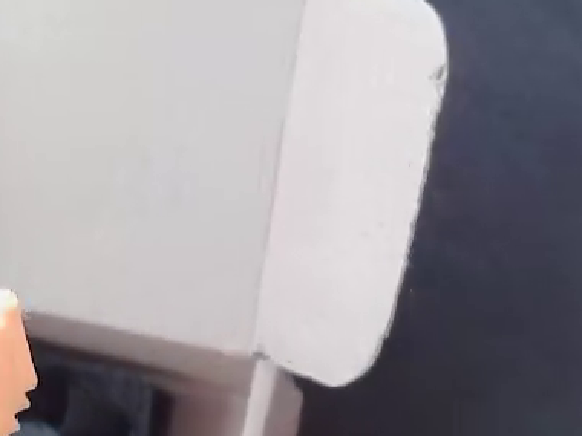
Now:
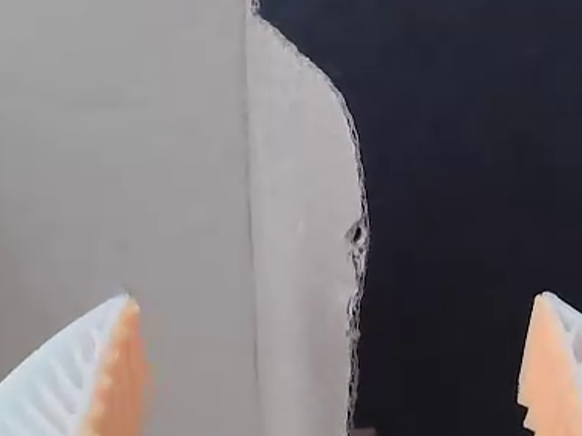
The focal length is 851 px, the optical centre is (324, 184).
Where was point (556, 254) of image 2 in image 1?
[471, 274]
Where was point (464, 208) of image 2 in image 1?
hidden
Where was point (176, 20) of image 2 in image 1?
out of view
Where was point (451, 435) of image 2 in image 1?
[371, 413]
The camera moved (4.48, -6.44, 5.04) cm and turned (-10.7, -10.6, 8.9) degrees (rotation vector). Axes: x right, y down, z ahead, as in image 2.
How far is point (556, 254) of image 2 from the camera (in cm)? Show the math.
Same point in image 1: (471, 274)
Lens distortion: too large to triangulate
Estimated depth ≈ 27.6 cm
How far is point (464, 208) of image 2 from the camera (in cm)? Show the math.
Same point in image 1: hidden, so can't triangulate
Estimated depth ≈ 28.9 cm
